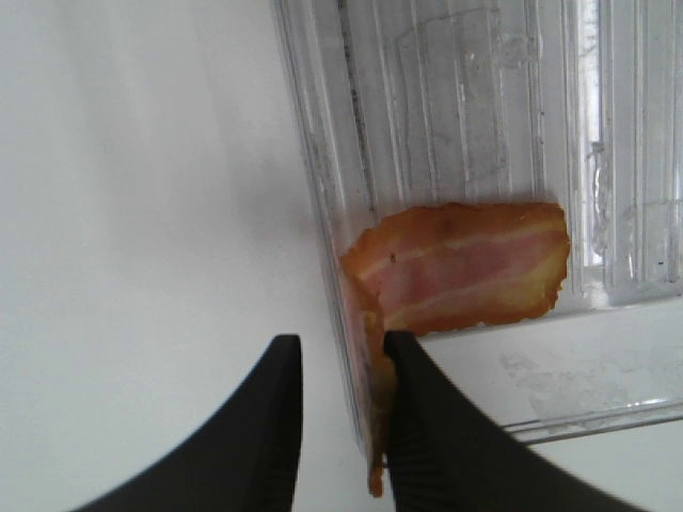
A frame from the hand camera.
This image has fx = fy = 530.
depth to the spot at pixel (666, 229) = 17.9 centimetres
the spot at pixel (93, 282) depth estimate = 17.5 centimetres
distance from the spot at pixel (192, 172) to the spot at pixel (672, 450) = 20.6 centimetres
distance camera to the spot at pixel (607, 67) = 16.2 centimetres
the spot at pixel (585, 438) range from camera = 20.1 centimetres
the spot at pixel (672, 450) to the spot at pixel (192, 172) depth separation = 3.8 centimetres
